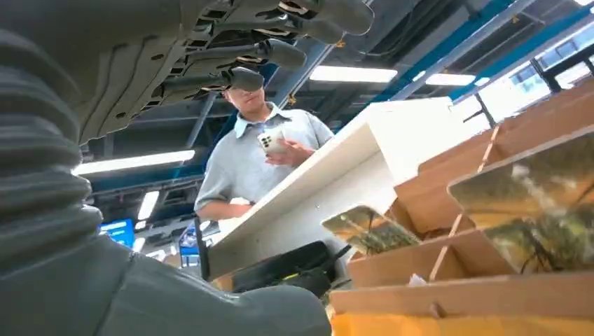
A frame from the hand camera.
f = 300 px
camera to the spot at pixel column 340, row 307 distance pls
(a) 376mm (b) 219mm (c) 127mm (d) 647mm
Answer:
b
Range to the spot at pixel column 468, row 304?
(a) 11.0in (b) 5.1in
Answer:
b
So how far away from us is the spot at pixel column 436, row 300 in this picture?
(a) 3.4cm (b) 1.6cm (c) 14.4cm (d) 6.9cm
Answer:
c
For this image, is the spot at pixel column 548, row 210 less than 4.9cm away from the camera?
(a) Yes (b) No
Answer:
b
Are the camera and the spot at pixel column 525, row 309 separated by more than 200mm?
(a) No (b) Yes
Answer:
a
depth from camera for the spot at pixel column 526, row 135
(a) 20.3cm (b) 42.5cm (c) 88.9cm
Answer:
a
